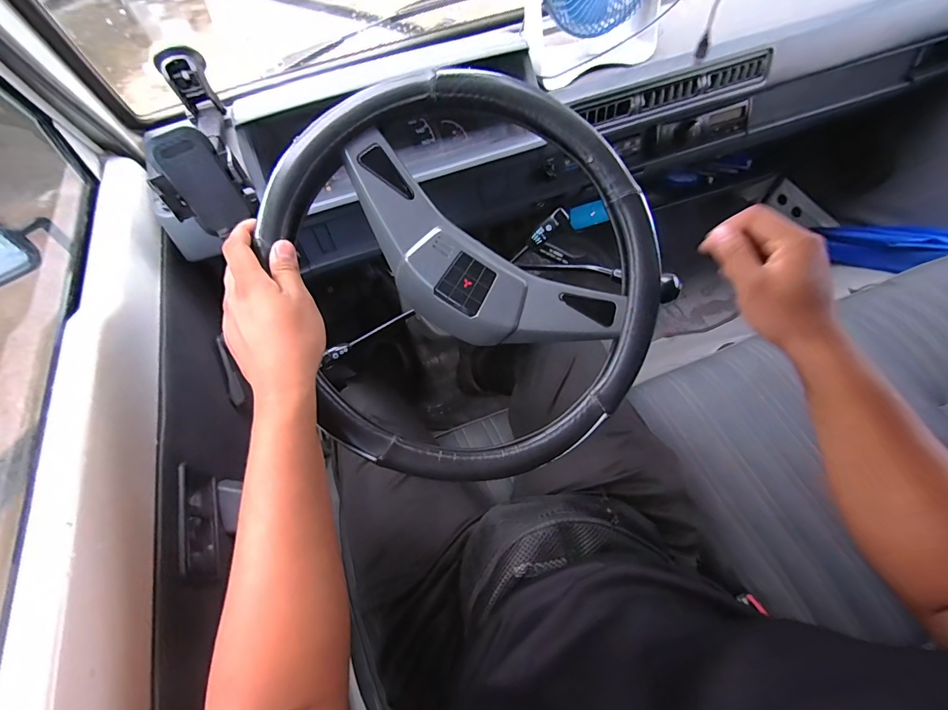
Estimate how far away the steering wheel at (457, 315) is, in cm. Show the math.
Opposite edges: (457, 68), (457, 479)
Real span: about 43.0 cm
Apparent span = 479 - 68 = 411 px
Focal length: about 400 px
Depth = focal length * real span / apparent span = 400 * 43.0 / 411 = 41.8 cm
